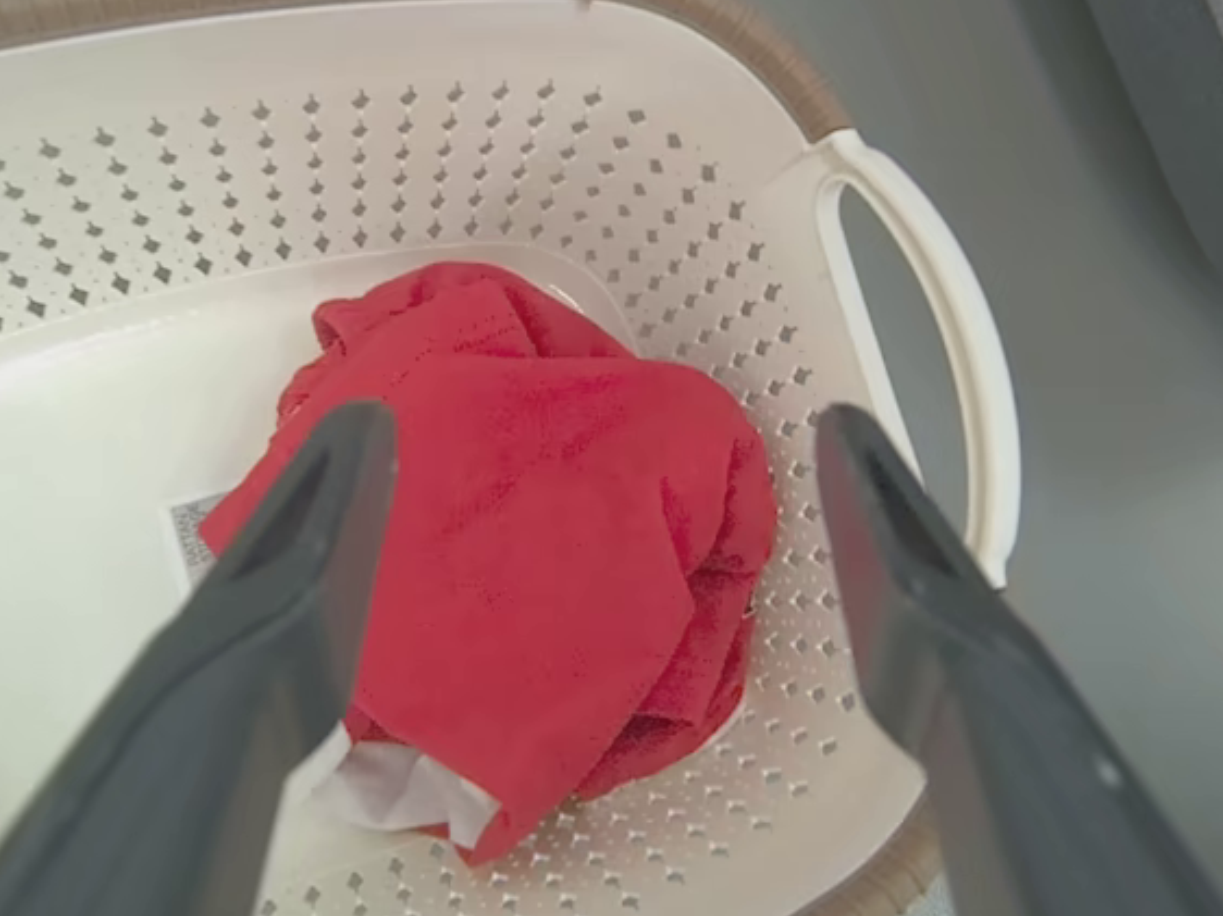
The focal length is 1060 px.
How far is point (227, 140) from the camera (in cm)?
29.4
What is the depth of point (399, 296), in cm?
35.3
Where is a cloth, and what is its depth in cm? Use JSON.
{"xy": [547, 503], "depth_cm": 28.7}
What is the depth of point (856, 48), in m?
0.46
